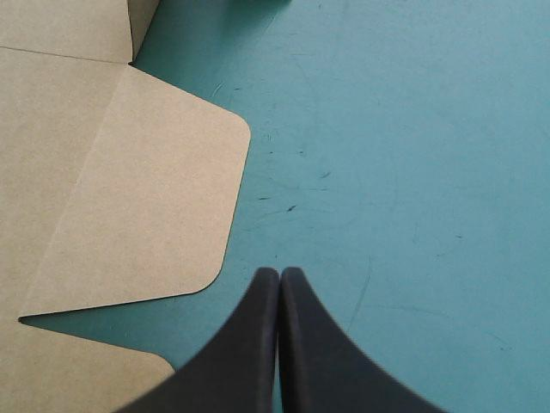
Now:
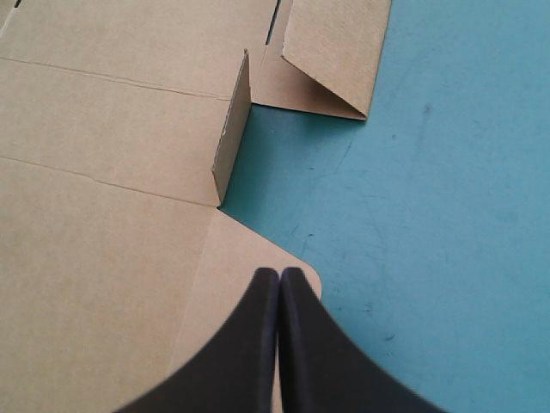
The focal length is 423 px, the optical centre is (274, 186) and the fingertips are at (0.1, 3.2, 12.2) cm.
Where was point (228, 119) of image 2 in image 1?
out of view
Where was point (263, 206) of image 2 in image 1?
[183, 64]
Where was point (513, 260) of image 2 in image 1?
[443, 100]
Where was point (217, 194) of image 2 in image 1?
[131, 48]
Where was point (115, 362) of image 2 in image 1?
out of view
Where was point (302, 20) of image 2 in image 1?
out of view
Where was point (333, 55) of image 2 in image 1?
out of view
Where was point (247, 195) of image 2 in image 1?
[164, 54]
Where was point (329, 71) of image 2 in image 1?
out of view
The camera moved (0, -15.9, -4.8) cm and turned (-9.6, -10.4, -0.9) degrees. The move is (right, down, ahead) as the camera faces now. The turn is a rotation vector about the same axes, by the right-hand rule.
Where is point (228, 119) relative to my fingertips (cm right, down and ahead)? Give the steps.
In image 1: out of view, so can't triangulate
Estimated depth ≈ 31.5 cm
Right of the camera = (x − centre x) × depth / focal length = (228 − 274) × 31.5 / 423 = -3.4 cm
Down from the camera = (y − centre y) × depth / focal length = (119 − 186) × 31.5 / 423 = -5.0 cm
From the fingertips = (right, down, depth) − fingertips = (-3.4, -5.0, 31.5) − (0.1, 3.2, 12.2) = (-3.5, -8.2, 19.3) cm
Is that point where the fingertips would close? no
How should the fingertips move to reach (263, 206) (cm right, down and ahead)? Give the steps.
In image 1: (183, 64)
Lens distortion: small
With the camera's turn undone = (183, 64) rotated by (9.6, 10.4, 0.9) degrees = (261, -15)
Disparity in y = -15 − 206 = -221 px
Pixels from centre = -15 − 186 = -201 px
Depth = (focal length × move down − pixels from centre × move ahead) / disparity = (423 × (-15.9) − (-201) × (-4.8)) / (-221) = (-6725.7 − 964.8) / (-221) = -7690.5 / (-221) = 34.8 cm
Right of the camera = (x − centre x) × depth / focal length = (263 − 274) × 34.8 / 423 = -0.9 cm
Down from the camera = (y − centre y) × depth / focal length = (206 − 186) × 34.8 / 423 = 1.6 cm
From the fingertips = (right, down, depth) − fingertips = (-0.9, 1.6, 34.8) − (0.1, 3.2, 12.2) = (-1.0, -1.6, 22.6) cm
Is that point where the fingertips would close? no
